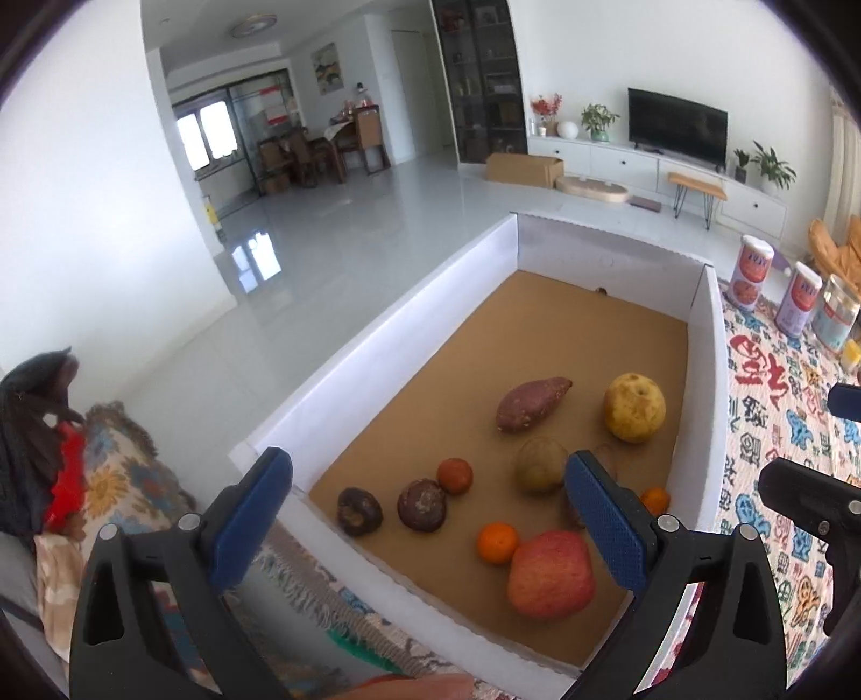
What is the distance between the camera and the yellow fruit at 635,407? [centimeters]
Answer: 24.1 centimeters
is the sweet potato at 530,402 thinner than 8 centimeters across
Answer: Yep
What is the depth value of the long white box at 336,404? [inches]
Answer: 11.0 inches
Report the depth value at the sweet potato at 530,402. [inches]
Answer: 11.3 inches
